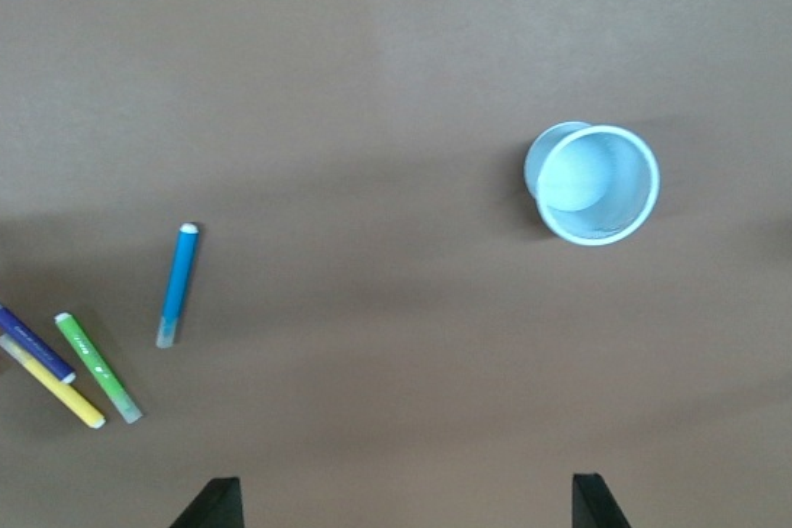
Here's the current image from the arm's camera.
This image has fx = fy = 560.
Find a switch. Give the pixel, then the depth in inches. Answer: I'd need a view that shows the switch, and this one doesn't.
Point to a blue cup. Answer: (594, 186)
